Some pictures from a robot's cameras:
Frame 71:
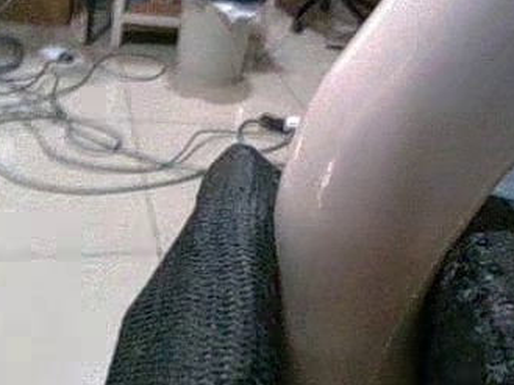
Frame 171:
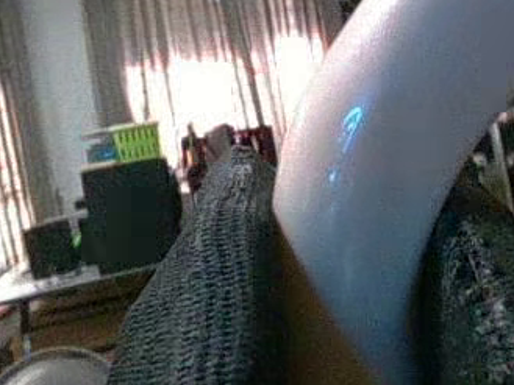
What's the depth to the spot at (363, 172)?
Looking through the camera, the spot at (363, 172) is about 72mm away.
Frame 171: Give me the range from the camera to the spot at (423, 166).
Measured from the camera, the spot at (423, 166) is 72mm away.
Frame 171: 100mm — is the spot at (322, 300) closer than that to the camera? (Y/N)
Y
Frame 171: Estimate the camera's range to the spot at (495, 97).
Along the camera's viewing axis, the spot at (495, 97) is 72mm out.
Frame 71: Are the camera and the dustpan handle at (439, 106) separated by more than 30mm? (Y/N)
Y
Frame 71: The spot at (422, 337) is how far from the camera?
The spot at (422, 337) has a depth from the camera of 75mm.
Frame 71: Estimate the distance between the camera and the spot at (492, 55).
The spot at (492, 55) has a depth from the camera of 61mm.
